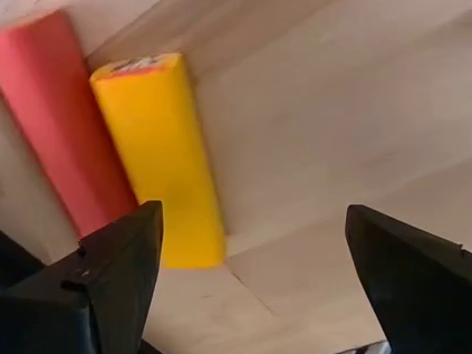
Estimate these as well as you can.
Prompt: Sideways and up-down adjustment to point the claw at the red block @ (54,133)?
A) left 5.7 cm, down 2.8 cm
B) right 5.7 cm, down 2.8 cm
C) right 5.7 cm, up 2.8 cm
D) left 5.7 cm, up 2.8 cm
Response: D

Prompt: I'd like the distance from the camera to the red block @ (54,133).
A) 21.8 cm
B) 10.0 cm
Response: B

